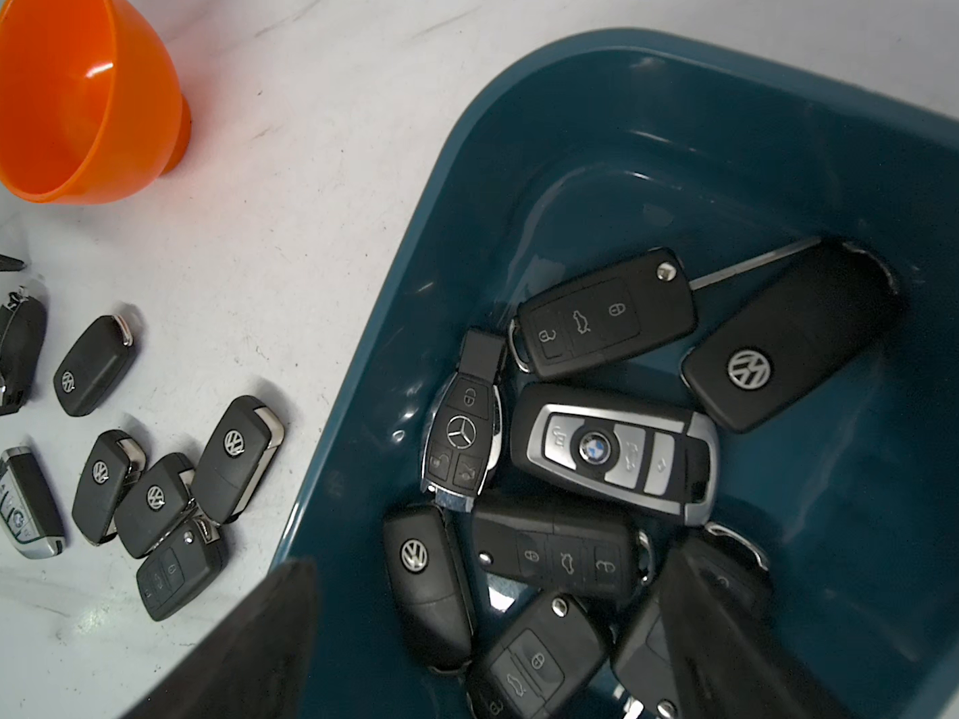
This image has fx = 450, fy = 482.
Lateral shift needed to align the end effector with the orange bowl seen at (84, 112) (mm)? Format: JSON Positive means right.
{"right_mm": -239}
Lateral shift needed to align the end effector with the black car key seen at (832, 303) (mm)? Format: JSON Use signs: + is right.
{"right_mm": 112}
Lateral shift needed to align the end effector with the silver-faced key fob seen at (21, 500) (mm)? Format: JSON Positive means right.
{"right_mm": -314}
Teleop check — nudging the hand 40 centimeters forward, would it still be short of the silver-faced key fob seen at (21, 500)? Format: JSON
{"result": false}
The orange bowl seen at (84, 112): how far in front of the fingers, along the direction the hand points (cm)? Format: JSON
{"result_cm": 23.0}
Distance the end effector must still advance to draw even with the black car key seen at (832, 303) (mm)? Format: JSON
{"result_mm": 73}
